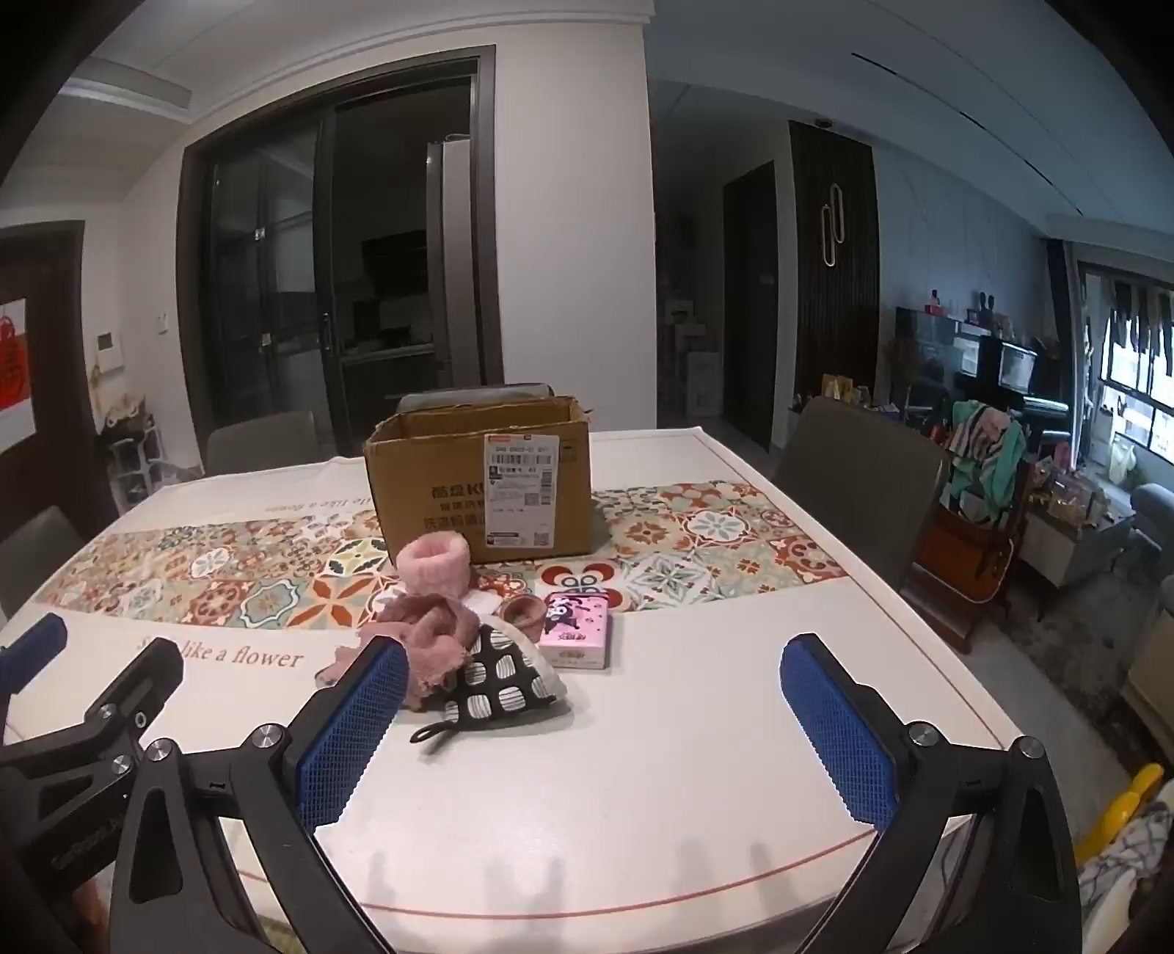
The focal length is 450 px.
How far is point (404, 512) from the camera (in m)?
0.44
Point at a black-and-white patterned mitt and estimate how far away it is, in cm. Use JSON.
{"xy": [503, 680], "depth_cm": 28.6}
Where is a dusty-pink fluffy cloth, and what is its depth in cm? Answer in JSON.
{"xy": [434, 564], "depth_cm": 39.2}
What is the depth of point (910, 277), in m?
2.25
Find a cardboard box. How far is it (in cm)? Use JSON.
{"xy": [430, 459], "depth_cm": 42.2}
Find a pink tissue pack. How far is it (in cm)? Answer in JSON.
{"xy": [572, 641], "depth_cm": 33.4}
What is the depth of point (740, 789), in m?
0.23
